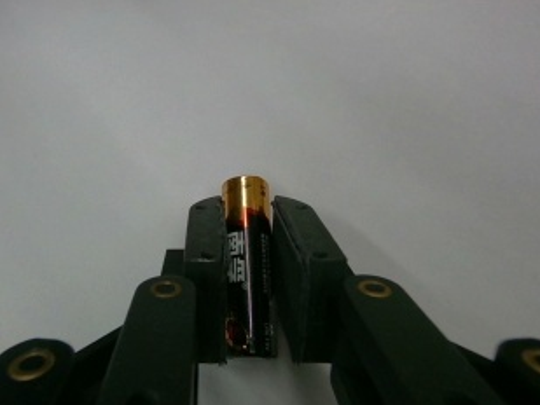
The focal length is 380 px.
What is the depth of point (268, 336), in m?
0.082
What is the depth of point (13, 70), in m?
0.156
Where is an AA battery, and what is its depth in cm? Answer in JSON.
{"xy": [245, 196], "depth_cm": 9.5}
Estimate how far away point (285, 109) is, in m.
0.135
